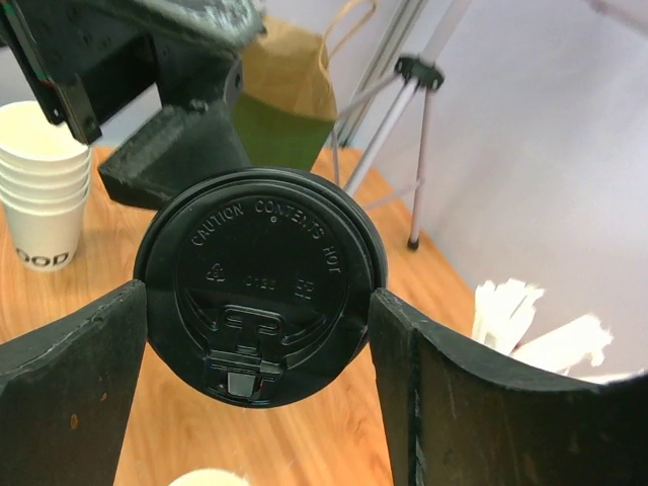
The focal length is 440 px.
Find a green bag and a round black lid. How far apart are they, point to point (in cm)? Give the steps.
Green bag: pixel (284, 111), depth ≈ 39.6 cm
Round black lid: pixel (259, 268), depth ≈ 14.7 cm
Difference across the image ≈ 12.8 cm
Depth difference = 39.6 − 14.7 = 24.9 cm
Distance = √(difference across the image² + depth difference²) = √(12.8² + 24.9²) = 28.0 cm
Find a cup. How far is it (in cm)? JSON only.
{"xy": [21, 151], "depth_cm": 41.5}
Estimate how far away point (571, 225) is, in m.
0.606
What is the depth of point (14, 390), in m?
0.072
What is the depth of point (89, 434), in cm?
10.1
